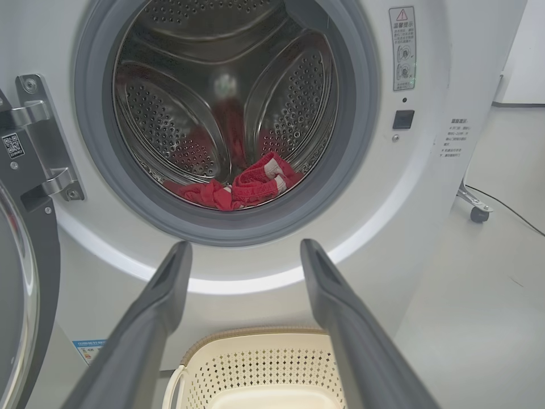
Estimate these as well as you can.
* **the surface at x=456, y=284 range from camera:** 77 centimetres
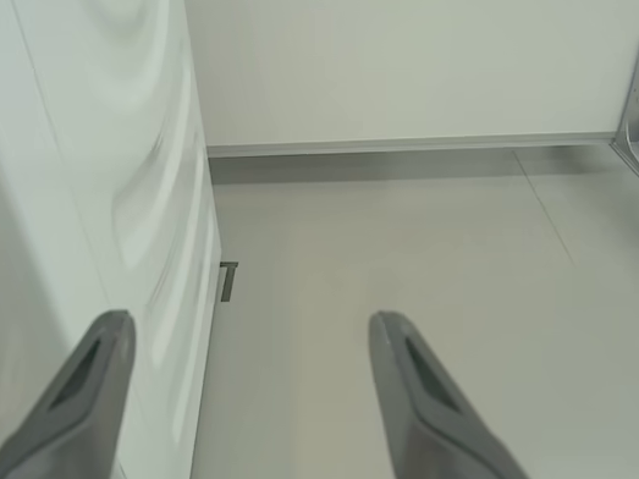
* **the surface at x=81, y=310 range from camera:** 29 centimetres
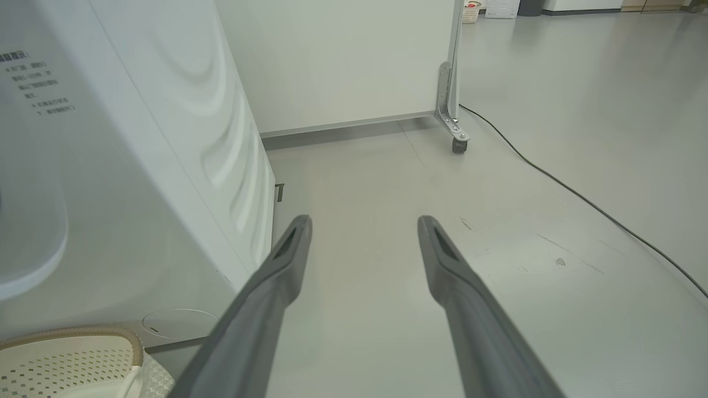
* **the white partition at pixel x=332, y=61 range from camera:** 77 centimetres
